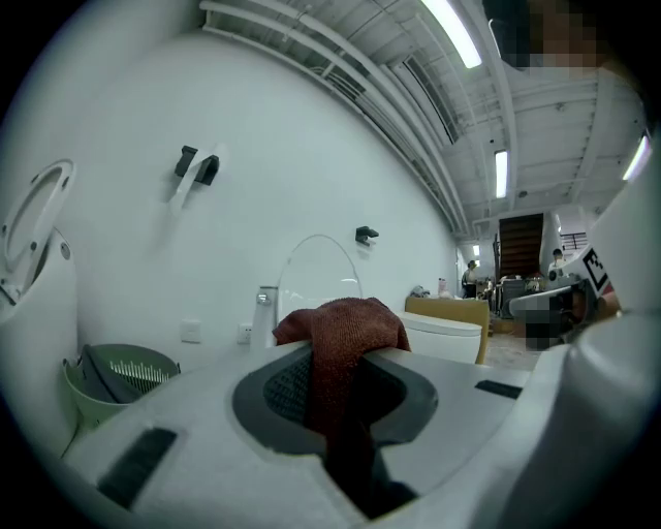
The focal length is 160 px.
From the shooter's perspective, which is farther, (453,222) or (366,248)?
(453,222)

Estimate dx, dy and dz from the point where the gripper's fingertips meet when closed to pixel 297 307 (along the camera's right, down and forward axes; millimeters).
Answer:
(-107, 80, 344)

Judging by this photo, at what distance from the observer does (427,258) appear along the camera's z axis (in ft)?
7.129

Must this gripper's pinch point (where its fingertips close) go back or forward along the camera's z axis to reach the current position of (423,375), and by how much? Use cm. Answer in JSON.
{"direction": "back", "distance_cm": 5.6}

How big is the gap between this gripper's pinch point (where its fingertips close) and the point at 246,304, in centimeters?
70.9

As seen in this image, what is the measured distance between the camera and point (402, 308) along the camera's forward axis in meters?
1.583

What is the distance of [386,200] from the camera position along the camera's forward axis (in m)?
1.528

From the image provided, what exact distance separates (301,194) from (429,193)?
2884mm

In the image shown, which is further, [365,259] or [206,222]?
[365,259]

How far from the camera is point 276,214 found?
0.800 m

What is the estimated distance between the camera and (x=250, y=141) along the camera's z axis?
70.4 cm

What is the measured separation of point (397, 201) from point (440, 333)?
1.455 metres

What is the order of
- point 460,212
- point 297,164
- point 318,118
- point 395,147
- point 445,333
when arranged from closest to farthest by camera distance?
point 445,333 < point 297,164 < point 318,118 < point 395,147 < point 460,212

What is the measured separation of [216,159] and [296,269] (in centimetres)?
62.8

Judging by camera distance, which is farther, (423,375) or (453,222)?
(453,222)

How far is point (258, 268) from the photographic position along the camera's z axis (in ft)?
2.381

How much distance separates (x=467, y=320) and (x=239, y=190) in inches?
74.93

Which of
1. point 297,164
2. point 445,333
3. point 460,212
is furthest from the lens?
point 460,212

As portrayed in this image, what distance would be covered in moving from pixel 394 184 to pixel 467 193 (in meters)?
2.409

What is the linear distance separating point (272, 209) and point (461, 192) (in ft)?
12.427

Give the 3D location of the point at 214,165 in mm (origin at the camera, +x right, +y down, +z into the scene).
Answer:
(-532, -445, 547)

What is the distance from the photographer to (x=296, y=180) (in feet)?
2.911

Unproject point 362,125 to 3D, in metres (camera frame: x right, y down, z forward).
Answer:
(0.355, -1.565, 1.419)

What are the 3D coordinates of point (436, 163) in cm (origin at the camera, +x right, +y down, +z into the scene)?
(159.8, -150.5, 186.3)

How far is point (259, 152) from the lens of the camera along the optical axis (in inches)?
29.15

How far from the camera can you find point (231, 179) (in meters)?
0.654

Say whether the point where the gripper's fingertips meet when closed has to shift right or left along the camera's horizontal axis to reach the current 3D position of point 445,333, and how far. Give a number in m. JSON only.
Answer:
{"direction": "right", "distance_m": 0.676}
